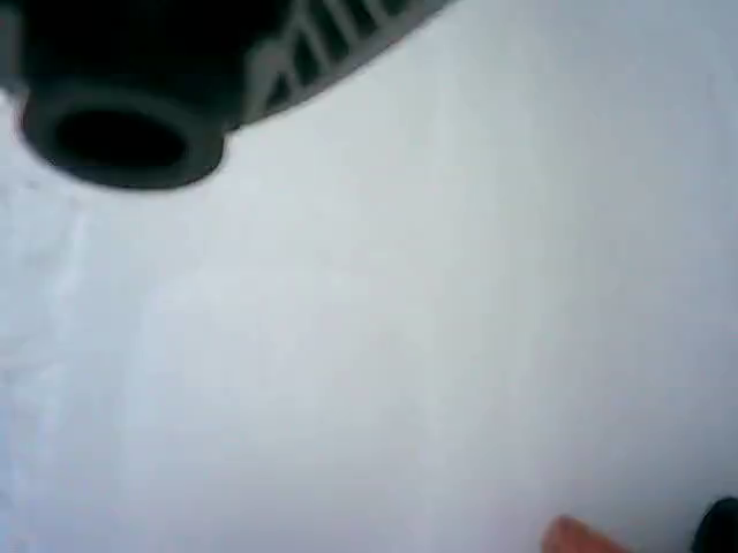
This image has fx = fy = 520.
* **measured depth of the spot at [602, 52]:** 19.3 centimetres
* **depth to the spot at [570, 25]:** 19.1 centimetres
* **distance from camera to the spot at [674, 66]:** 19.3 centimetres
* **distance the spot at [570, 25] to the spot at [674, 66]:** 4.2 centimetres
